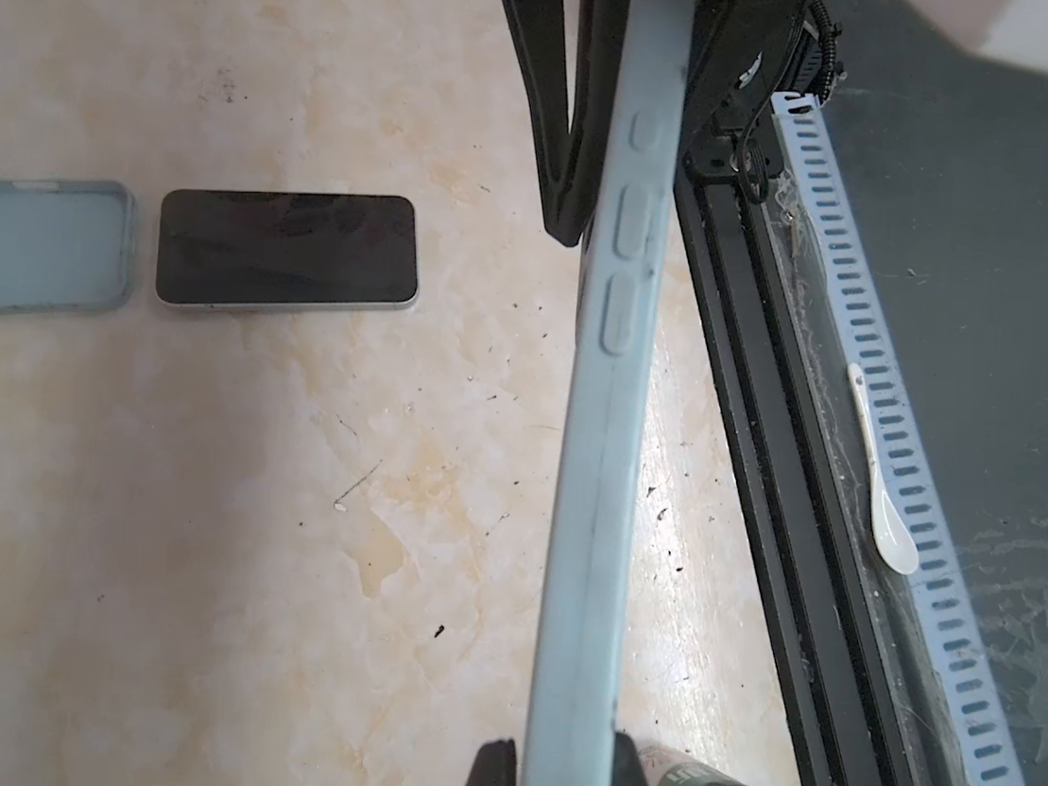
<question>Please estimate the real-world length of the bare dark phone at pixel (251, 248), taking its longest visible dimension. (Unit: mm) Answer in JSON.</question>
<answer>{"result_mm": 148}</answer>
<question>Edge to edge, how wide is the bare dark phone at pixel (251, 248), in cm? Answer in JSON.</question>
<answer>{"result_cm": 7.0}</answer>
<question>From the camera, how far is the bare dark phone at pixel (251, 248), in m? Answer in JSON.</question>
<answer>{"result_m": 0.376}</answer>
